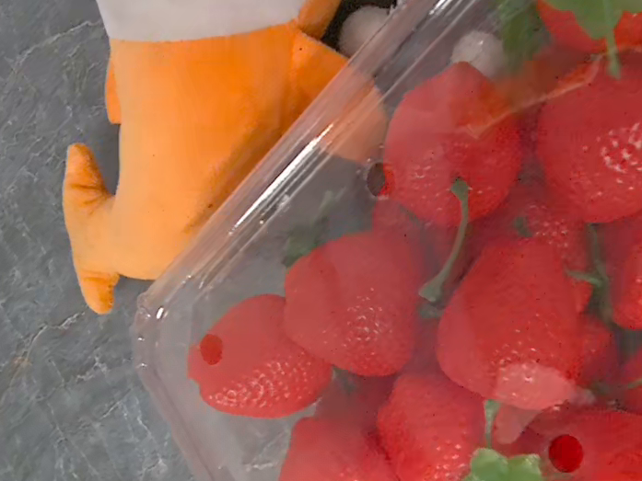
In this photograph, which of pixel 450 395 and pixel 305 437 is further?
pixel 305 437

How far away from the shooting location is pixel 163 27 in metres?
0.209

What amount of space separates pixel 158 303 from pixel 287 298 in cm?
4.7

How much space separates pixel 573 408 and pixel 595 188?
0.171 feet

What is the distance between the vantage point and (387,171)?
17.2 cm

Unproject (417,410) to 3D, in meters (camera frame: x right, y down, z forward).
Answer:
(0.027, 0.043, 0.161)

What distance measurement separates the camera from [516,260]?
153mm

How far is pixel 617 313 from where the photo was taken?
0.156m

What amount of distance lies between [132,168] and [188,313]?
63 mm

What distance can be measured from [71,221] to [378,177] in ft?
0.557

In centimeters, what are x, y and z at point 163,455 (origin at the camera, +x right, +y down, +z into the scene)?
(-7.1, 9.6, 29.9)

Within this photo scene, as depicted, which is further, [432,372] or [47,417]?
[47,417]

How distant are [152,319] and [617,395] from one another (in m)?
0.142

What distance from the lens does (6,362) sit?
0.364 metres

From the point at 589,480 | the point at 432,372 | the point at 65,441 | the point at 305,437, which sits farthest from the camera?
the point at 65,441

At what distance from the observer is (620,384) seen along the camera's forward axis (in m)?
0.149

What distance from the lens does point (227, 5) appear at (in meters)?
0.202

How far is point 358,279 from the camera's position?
0.558ft

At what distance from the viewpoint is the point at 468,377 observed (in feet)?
0.500

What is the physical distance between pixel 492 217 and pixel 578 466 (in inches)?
2.52

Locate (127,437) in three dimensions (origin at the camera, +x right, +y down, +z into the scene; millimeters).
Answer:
(-91, 91, 312)

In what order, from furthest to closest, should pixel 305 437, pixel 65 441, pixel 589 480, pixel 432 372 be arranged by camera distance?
1. pixel 65 441
2. pixel 305 437
3. pixel 432 372
4. pixel 589 480

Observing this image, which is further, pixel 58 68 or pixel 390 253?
pixel 58 68
